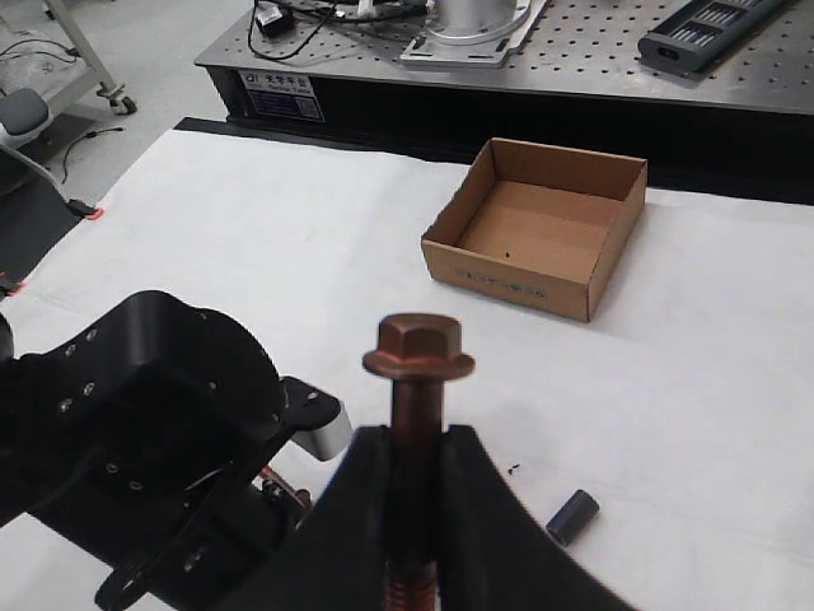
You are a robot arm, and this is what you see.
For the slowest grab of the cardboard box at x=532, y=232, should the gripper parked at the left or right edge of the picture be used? left
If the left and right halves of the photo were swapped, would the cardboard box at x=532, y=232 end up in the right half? no
